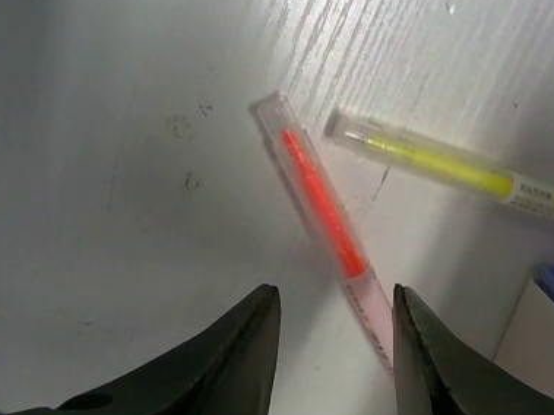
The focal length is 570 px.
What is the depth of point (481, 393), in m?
0.08
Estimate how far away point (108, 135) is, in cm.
13.1
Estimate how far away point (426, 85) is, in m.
0.15
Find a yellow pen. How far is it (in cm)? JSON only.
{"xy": [505, 177], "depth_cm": 16.4}
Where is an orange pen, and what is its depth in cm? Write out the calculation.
Location: (328, 225)
Endpoints: (319, 239), (351, 223)
Size in the image = sqrt((351 - 319)^2 + (239 - 223)^2) = 36 px
Actual size ≈ 1.0 cm
Distance = focal length * actual size / size in the image = 570 * 1.0 / 36 = 15.8 cm
